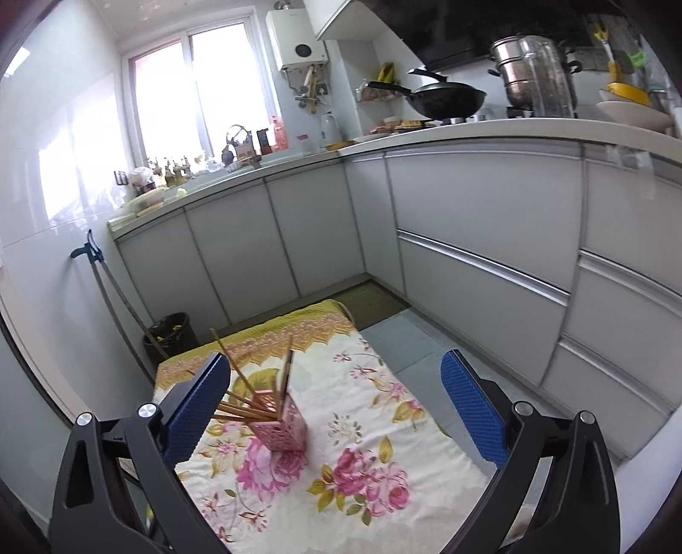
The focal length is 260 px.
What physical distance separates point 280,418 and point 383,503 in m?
0.207

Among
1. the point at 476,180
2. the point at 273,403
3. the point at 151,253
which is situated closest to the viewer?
the point at 273,403

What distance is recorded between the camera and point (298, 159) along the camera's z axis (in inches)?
44.56

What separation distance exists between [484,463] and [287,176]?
1341 millimetres

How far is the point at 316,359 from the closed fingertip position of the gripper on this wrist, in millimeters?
505

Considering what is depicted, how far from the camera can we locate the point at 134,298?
3.196ft

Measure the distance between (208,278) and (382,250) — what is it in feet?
2.782

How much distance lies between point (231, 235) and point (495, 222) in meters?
1.062

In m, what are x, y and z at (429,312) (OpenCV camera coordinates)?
(0.387, 0.126, 1.043)

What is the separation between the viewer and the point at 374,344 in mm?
1067

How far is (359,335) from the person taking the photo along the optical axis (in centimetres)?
65.5

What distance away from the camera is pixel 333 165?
1216mm

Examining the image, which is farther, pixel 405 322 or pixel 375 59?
pixel 375 59

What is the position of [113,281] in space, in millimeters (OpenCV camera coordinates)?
(-738, -3, 636)

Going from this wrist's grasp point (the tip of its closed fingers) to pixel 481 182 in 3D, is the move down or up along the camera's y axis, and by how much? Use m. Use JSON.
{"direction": "up", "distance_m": 0.287}

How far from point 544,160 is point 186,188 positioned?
1787 mm

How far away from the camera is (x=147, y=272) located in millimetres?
1021

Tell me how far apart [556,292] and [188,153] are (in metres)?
2.028

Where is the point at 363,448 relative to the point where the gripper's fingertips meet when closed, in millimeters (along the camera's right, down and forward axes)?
(44, 242, 244)

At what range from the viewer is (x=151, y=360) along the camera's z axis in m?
0.912

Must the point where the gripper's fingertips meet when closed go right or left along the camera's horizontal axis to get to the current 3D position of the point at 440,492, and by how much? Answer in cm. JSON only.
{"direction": "right", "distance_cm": 14.8}

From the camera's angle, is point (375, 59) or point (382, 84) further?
point (375, 59)

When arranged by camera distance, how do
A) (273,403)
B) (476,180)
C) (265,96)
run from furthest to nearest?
(265,96) → (476,180) → (273,403)

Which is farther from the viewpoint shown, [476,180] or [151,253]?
[151,253]

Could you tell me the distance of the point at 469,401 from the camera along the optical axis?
85 mm

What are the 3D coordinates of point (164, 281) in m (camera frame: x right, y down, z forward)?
(-0.826, -0.004, 1.072)

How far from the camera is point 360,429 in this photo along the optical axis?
1.355 ft
